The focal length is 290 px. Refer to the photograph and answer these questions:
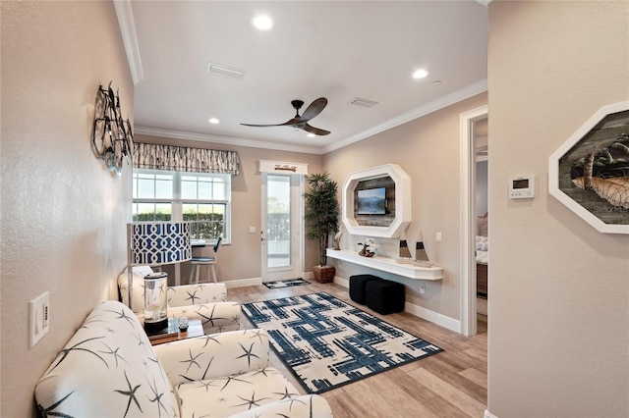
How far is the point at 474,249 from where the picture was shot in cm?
322

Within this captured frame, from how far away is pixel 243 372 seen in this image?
64.3 inches

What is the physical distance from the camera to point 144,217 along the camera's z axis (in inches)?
183

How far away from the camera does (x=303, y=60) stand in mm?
2604

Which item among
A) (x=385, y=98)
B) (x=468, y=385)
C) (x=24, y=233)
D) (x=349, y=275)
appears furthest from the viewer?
(x=349, y=275)

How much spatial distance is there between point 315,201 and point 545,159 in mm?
4259

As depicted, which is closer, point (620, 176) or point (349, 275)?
point (620, 176)

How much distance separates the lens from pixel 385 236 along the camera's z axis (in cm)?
415

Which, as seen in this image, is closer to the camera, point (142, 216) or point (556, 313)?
point (556, 313)

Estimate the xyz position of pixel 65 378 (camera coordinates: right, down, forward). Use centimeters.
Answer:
(-64, 43, 74)

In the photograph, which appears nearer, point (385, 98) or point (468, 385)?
point (468, 385)

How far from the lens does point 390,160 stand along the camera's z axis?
4305 millimetres

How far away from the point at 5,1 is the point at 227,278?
4.92m

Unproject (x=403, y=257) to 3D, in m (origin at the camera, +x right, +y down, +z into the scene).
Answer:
(1.19, 0.65, 3.84)

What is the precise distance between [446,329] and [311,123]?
11.0 feet

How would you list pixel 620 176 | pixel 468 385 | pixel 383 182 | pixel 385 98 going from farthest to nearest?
pixel 383 182 → pixel 385 98 → pixel 468 385 → pixel 620 176

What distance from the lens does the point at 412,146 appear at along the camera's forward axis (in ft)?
12.9

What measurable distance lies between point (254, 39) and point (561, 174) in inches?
89.1

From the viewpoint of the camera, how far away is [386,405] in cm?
204

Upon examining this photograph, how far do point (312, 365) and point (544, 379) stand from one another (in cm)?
169

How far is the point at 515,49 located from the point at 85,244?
246 cm

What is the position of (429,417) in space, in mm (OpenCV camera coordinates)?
(771, 1395, 1925)

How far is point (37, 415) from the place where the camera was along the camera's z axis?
741 mm
